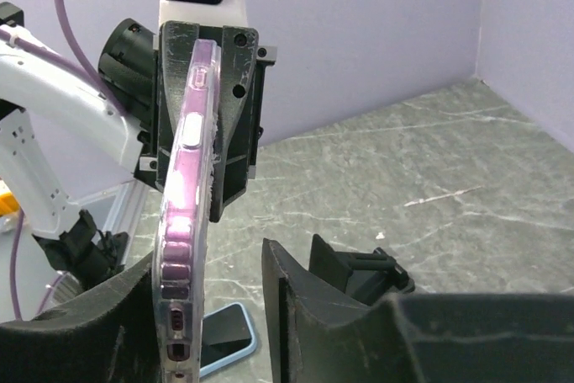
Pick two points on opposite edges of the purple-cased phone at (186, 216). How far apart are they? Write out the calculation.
Physical size ≈ 1.1 cm
Endpoints: (160, 215), (208, 218)
Apparent size = sqrt((208 - 160)^2 + (218 - 215)^2) = 48 px
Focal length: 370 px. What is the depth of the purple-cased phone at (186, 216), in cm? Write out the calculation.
Distance from the camera = focal length * physical size / apparent size = 370 * 1.1 / 48 = 8.5 cm
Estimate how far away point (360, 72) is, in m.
0.708
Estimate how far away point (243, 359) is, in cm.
44.6
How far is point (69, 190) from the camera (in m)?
0.910
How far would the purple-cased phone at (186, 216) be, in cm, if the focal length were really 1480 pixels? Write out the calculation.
Distance from the camera = focal length * physical size / apparent size = 1480 * 1.1 / 48 = 33.9 cm
